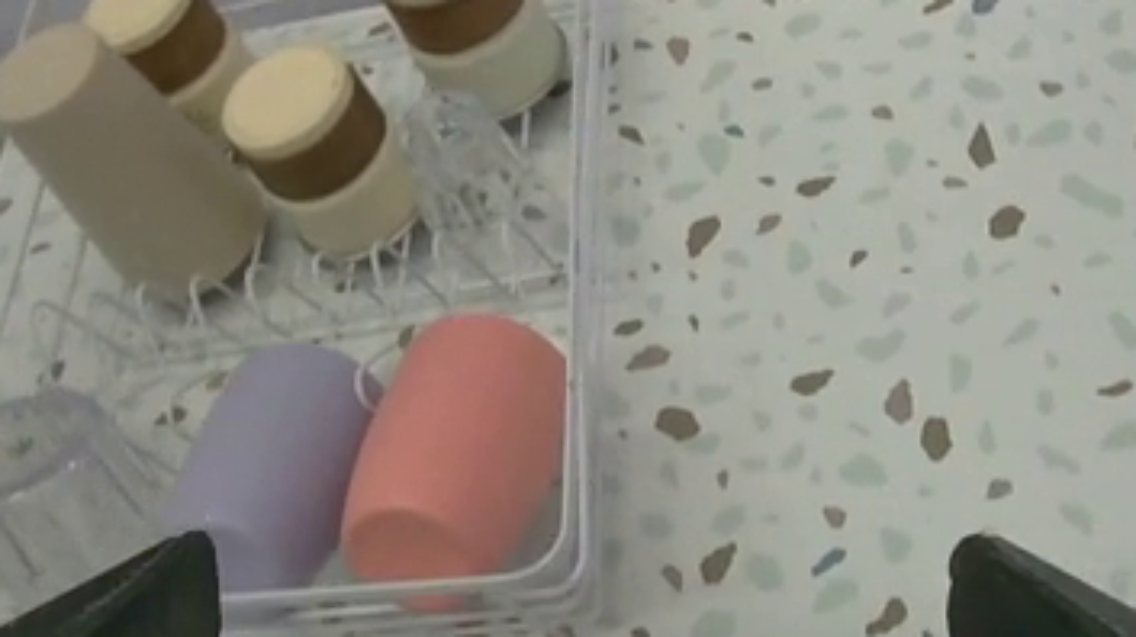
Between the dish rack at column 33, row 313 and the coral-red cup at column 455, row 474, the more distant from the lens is the dish rack.
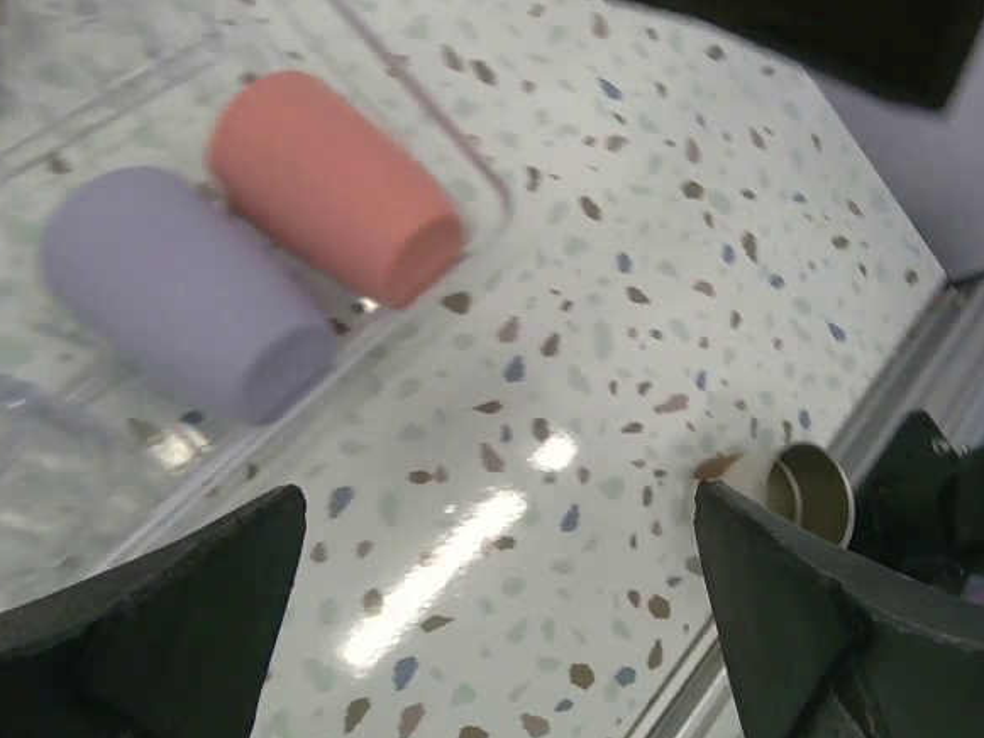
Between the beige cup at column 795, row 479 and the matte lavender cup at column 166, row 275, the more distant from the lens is the beige cup.
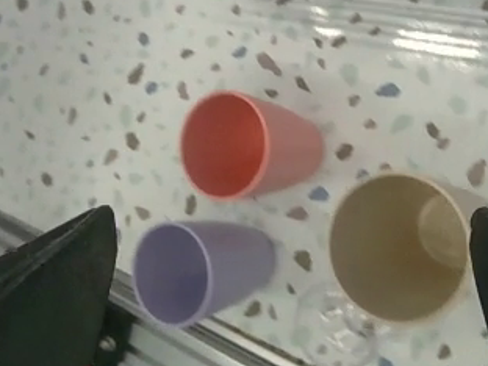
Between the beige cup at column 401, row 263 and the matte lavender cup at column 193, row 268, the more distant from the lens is the matte lavender cup.
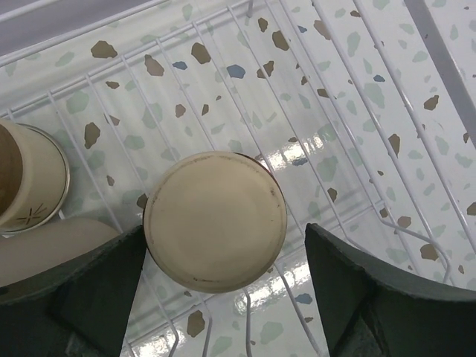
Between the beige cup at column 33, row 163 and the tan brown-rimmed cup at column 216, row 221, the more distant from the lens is the beige cup.
